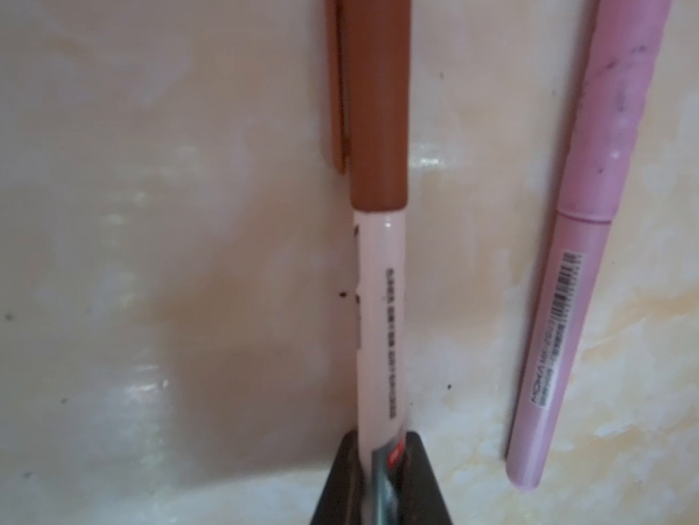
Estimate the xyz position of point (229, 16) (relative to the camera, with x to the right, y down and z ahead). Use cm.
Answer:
(-2.0, -4.0, 6.2)

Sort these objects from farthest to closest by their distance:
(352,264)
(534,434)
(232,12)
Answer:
1. (534,434)
2. (352,264)
3. (232,12)

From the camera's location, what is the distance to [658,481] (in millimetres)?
142

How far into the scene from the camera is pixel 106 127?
0.06 meters

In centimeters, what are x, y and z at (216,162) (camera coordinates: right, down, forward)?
(-2.5, -1.8, 6.9)

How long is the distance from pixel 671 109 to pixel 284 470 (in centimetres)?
13.4

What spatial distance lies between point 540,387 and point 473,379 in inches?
0.72

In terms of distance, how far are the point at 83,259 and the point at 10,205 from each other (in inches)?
0.51

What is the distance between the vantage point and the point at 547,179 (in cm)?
8.5

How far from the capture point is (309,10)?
64mm

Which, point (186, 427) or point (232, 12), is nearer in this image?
point (232, 12)

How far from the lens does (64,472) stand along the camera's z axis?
0.277ft

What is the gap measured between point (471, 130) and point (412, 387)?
6.3 cm

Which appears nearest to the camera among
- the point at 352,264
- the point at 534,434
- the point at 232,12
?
the point at 232,12

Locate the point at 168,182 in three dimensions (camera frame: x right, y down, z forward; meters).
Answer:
(-0.033, -0.014, 0.069)

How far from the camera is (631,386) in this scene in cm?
11.9

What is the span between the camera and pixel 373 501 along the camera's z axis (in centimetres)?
7.9

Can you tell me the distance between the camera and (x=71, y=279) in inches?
2.82

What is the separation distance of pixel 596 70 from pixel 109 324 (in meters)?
0.11

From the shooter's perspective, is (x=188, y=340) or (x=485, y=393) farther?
(x=485, y=393)

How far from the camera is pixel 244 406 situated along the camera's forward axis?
0.291ft

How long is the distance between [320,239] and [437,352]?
0.142 ft
